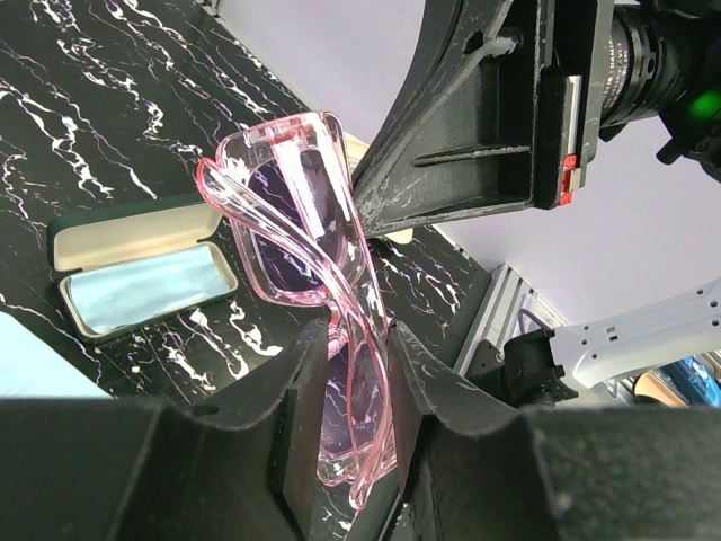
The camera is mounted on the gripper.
Operator: Which one is less deep in the scene, point (492, 460) or point (166, 81)?
Robot: point (492, 460)
Operator: Of point (558, 269) and point (472, 173), which sits deeper in the scene?
Robot: point (558, 269)
Operator: depth of point (295, 392)
I need it in metres.
Robot: 0.085
